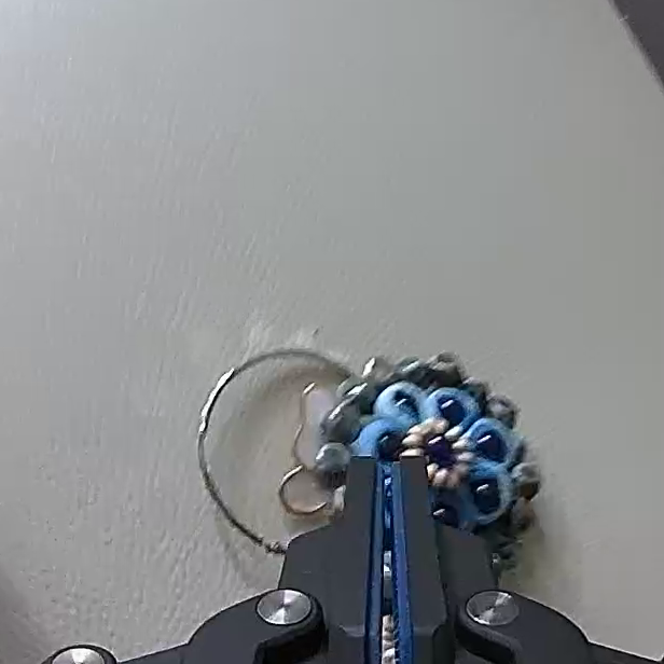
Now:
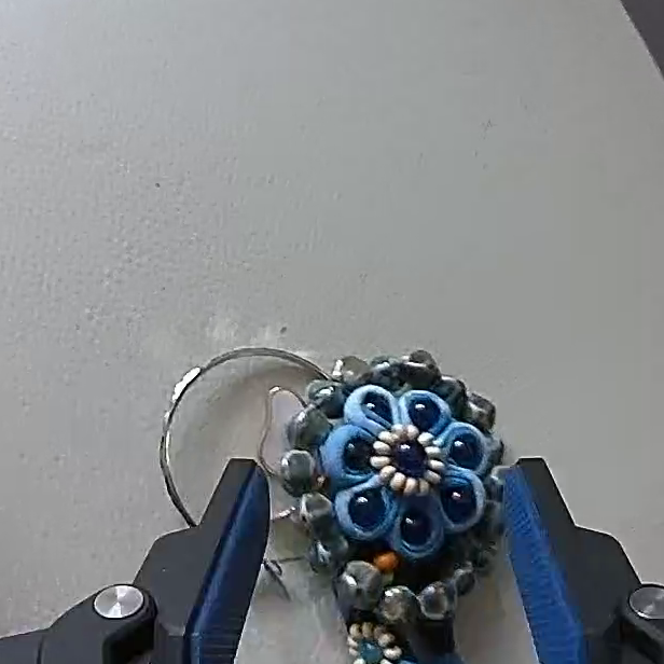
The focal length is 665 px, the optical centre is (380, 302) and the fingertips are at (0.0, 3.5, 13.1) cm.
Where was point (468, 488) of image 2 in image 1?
[494, 482]
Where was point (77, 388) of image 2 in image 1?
[115, 386]
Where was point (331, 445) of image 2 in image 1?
[364, 440]
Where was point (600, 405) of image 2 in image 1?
[616, 407]
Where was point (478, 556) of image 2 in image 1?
[504, 549]
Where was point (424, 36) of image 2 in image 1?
[441, 62]
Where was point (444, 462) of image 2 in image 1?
[472, 455]
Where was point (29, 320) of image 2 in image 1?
[66, 320]
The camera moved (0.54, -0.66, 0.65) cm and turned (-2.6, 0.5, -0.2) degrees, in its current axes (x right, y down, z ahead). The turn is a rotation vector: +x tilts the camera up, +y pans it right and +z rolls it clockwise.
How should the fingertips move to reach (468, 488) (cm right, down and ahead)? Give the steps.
Match in image 1: (494, 482)
Lens distortion: small
Corrected for the turn = (494, 482) rotated by (2.6, -0.5, 0.2) degrees = (486, 450)
Disparity in y = 450 - 488 = -38 px
Pixels from centre = 450 - 302 = 148 px
Depth = (focal length * move down - pixels from centre * move ahead) / disparity = (665 * (-0.66) - 148 * 0.65) / (-38) = (-438.9 - 96.2) / (-38) = -535.1 / (-38) = 14.1 cm
Right of the camera ≈ 1.9 cm
Down from the camera ≈ 4.1 cm
From the fingertips = (right, down, depth) - fingertips = (1.9, 4.1, 14.1) - (0.0, 3.5, 13.1) = (1.9, 0.6, 1.0) cm
Between the fingers? maybe
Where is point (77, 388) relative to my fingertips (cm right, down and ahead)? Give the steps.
Match in image 1: (115, 386)
Lens distortion: large, but it mostly cancels out here
Corrected for the turn = (115, 386) rotated by (2.6, -0.5, 0.2) degrees = (109, 355)
Disparity in y = 355 - 388 = -33 px
Pixels from centre = 355 - 302 = 53 px
Depth = (focal length * move down - pixels from centre * move ahead) / disparity = (665 * (-0.66) - 53 * 0.65) / (-33) = (-438.9 - 34.45) / (-33) = -473.35 / (-33) = 14.3 cm
Right of the camera ≈ -7.1 cm
Down from the camera ≈ 2.0 cm
From the fingertips = (right, down, depth) - fingertips = (-7.1, 2.0, 14.3) - (0.0, 3.5, 13.1) = (-7.1, -1.5, 1.2) cm
Between the fingers? no
